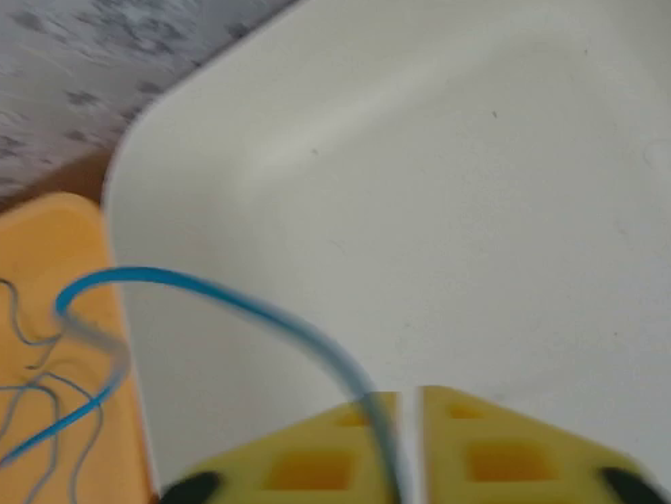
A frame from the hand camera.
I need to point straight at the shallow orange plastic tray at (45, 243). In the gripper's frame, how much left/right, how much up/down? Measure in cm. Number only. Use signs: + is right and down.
[-20.7, 7.2]
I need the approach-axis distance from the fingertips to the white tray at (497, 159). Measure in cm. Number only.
17.5
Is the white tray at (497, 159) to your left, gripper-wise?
No
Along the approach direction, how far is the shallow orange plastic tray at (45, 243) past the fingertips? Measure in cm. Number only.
19.7
